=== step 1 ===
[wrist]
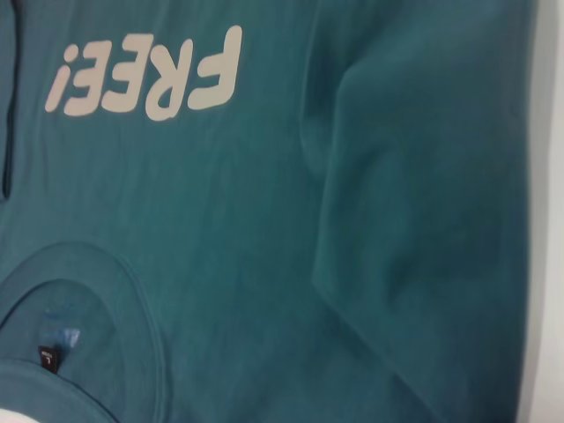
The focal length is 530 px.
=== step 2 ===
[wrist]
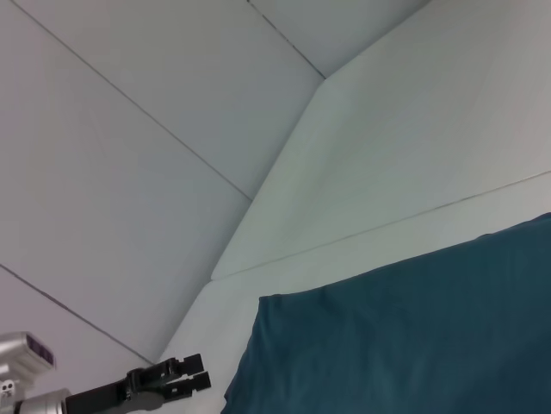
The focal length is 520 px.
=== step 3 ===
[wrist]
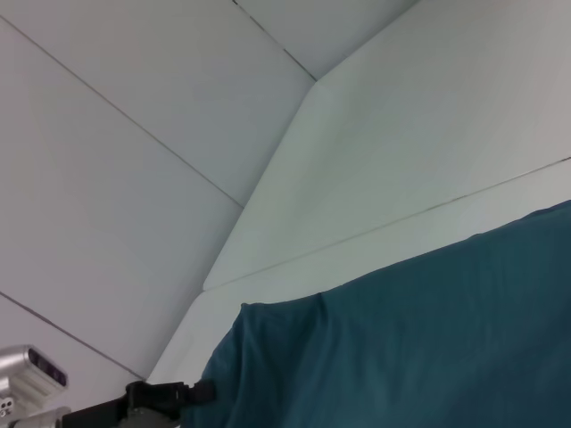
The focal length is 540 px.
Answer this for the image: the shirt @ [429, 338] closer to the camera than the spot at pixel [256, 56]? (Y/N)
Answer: Y
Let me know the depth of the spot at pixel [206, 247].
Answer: The camera sees the spot at pixel [206, 247] at a depth of 1053 mm.
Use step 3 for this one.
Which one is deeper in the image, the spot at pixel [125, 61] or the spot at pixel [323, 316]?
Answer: Seen from the camera, of the spot at pixel [323, 316] and the spot at pixel [125, 61] the further one is the spot at pixel [125, 61].
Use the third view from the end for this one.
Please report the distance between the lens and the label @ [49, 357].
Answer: The distance from the camera to the label @ [49, 357] is 318 mm.
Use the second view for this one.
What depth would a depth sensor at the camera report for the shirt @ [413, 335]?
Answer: The depth at the shirt @ [413, 335] is 441 mm.
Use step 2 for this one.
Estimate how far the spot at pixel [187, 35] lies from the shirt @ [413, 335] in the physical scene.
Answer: The estimated distance from the spot at pixel [187, 35] to the shirt @ [413, 335] is 869 mm.
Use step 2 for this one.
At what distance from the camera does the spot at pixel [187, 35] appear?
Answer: Relative to the camera, the spot at pixel [187, 35] sits at a depth of 1103 mm.
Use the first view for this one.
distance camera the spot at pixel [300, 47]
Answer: The estimated depth of the spot at pixel [300, 47] from the camera is 273 mm.
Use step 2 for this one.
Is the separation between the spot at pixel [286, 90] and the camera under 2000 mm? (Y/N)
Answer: Y
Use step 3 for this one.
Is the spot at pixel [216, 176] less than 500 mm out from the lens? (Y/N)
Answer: N
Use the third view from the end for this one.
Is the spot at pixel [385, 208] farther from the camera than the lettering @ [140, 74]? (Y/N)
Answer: N
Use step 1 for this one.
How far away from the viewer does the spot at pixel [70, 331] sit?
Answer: The range from the camera to the spot at pixel [70, 331] is 315 mm.
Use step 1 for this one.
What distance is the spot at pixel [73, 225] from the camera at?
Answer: The spot at pixel [73, 225] has a depth from the camera of 338 mm.
